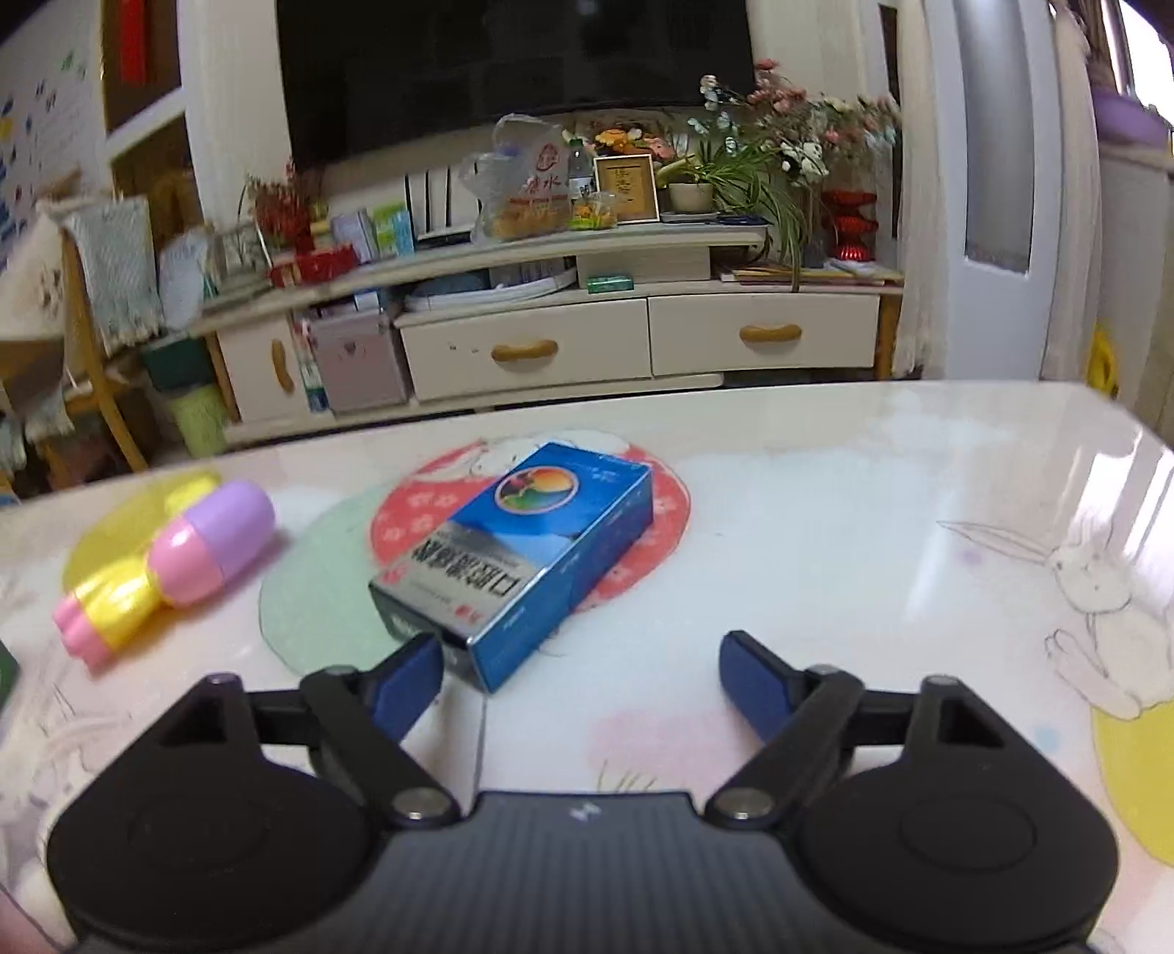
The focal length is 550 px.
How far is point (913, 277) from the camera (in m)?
1.015
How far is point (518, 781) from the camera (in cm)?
12.9
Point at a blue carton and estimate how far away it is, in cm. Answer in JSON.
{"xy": [513, 557], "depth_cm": 15.6}
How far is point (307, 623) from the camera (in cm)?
18.5
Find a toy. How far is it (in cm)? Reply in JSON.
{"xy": [169, 565], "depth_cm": 18.0}
